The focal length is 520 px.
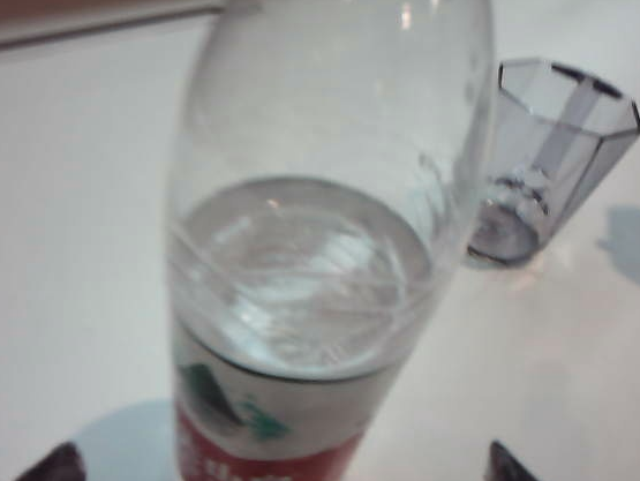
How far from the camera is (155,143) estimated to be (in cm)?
36.1

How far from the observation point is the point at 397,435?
0.763 ft

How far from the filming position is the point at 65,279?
0.268m

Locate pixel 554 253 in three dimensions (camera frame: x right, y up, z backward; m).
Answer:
(0.154, -0.008, -0.341)

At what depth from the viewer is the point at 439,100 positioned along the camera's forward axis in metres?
0.471

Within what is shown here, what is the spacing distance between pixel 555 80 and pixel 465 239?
0.348 ft

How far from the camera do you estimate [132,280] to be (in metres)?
0.273

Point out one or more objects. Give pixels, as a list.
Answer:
- mineral water bottle (322, 267)

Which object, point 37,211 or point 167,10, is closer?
point 37,211

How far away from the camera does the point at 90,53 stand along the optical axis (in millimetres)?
434

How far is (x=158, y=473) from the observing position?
0.676ft

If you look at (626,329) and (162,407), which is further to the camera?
(626,329)

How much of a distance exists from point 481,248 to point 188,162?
0.198 meters

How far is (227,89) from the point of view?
1.402 ft

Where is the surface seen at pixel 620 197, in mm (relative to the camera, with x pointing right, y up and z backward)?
(232, 33, -401)

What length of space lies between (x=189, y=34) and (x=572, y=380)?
422 millimetres

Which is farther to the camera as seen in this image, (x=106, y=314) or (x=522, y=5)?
(x=522, y=5)

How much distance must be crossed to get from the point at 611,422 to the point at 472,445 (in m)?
0.078
